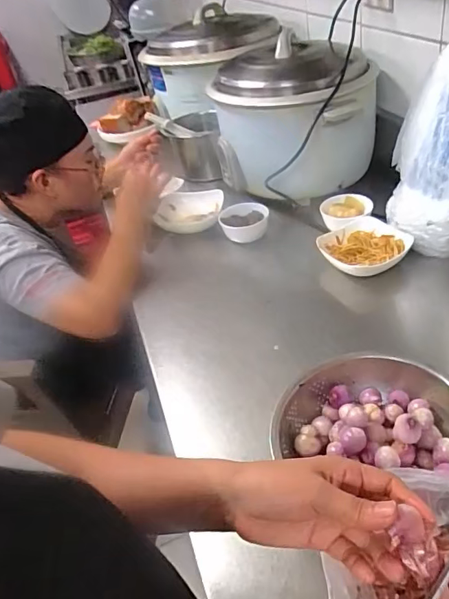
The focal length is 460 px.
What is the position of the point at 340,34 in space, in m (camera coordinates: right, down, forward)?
(0.315, -0.686, 1.183)

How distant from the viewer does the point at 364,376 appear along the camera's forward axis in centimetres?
58.4

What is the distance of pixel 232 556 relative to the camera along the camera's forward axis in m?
0.493

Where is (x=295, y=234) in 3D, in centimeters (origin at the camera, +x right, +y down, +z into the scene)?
(17.6, -14.9, 106.2)

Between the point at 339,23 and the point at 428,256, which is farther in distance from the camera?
the point at 339,23

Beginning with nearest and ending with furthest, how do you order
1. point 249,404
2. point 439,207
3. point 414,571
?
point 414,571 < point 249,404 < point 439,207

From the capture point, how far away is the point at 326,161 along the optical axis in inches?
39.16

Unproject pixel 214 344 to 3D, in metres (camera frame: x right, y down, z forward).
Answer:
(-0.007, 0.076, 0.760)

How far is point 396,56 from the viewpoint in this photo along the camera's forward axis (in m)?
1.037

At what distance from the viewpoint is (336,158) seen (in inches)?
39.06

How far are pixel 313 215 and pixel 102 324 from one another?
20.10 inches

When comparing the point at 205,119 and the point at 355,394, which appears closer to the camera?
the point at 355,394

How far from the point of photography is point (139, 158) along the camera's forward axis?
1197 mm

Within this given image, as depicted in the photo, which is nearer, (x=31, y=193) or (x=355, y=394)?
(x=355, y=394)

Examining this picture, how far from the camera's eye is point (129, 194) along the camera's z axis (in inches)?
41.73

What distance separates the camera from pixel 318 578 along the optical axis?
454mm

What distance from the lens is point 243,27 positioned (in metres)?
1.344

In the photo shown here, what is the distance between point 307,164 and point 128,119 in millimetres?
845

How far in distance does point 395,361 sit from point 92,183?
2.438 ft

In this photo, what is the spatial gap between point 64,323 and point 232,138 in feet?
1.746

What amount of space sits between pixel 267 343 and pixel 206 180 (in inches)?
27.76

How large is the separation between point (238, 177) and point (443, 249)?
524 mm

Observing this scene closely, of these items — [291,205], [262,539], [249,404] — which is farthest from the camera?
[291,205]
